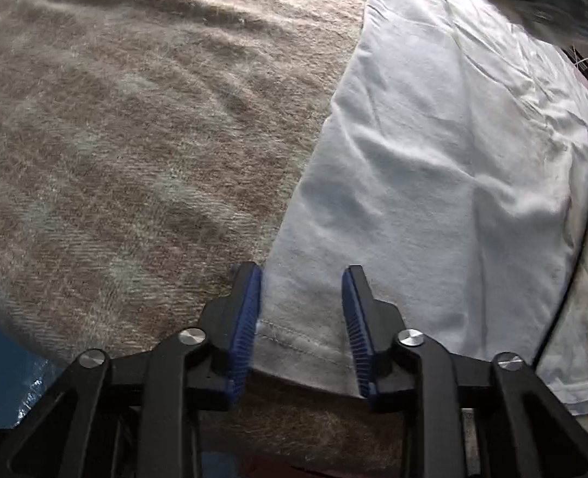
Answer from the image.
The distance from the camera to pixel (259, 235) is 13 centimetres.
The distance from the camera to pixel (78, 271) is 10 centimetres.
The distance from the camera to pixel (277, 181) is 14 centimetres.
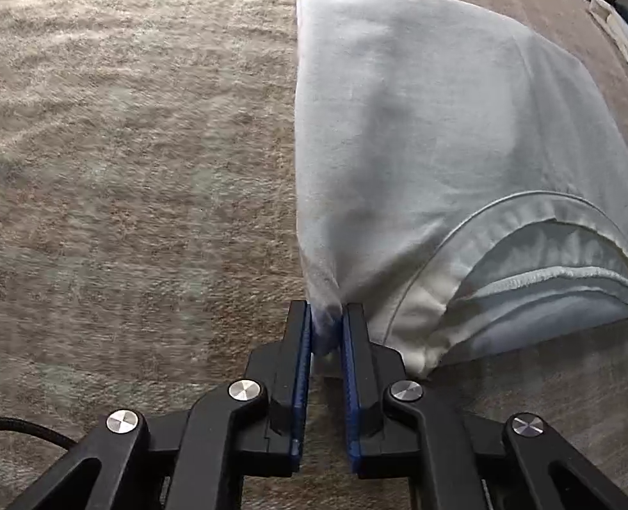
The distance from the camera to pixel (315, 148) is 15 centimetres.
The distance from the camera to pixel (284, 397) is 8 centimetres.
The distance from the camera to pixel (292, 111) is 16 centimetres.
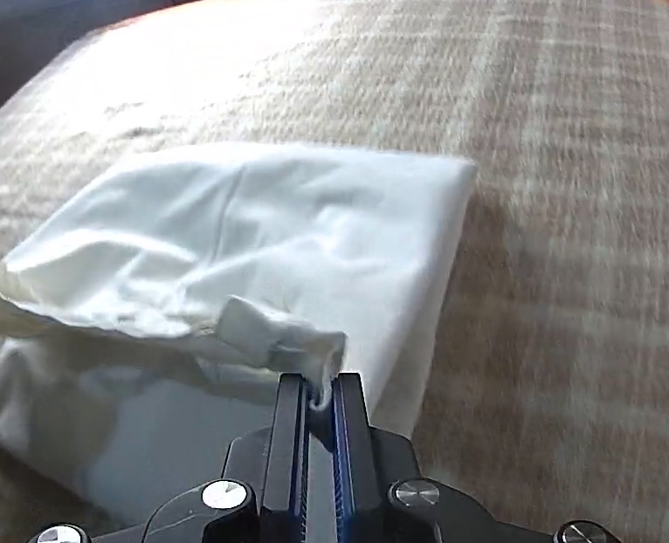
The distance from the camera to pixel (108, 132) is 39 centimetres.
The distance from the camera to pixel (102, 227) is 28 centimetres.
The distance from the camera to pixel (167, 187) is 28 centimetres.
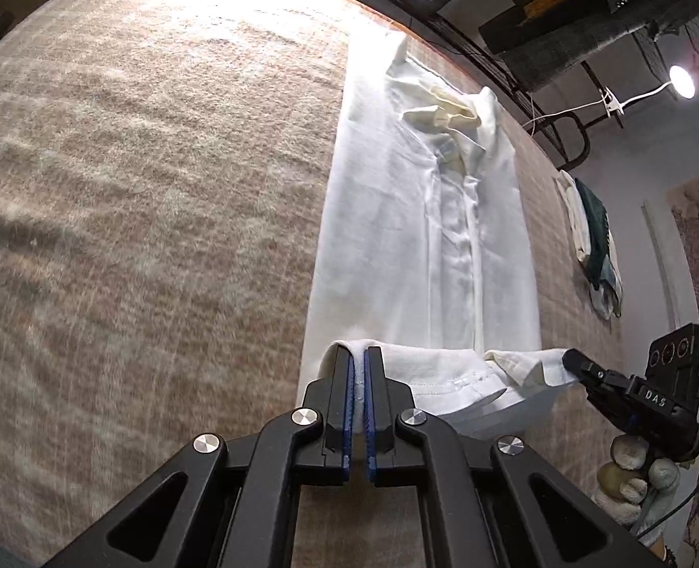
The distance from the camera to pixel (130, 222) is 12 centimetres.
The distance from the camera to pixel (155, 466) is 10 centimetres.
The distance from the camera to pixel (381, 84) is 24 centimetres.
